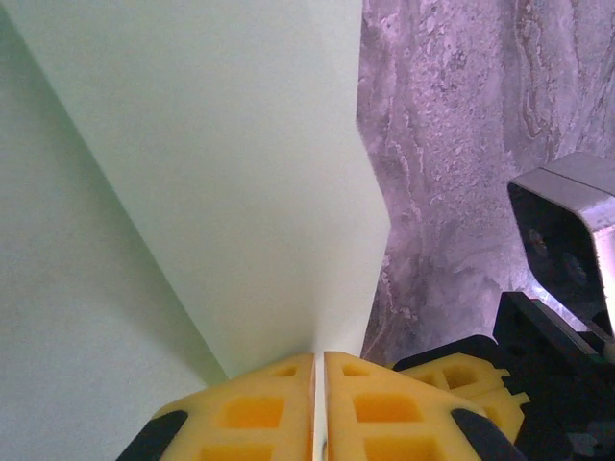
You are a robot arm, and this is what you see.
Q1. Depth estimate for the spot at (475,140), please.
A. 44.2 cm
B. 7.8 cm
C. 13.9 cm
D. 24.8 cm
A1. C

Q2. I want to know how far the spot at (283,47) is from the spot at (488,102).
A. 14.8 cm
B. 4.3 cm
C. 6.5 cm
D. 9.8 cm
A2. D

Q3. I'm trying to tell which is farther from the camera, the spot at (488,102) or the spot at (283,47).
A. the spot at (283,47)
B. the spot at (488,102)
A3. B

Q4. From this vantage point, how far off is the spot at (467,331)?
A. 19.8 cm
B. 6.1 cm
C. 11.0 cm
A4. A

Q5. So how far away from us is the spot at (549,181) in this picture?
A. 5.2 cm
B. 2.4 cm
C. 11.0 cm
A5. C

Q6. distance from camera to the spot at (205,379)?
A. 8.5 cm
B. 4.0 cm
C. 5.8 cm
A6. A

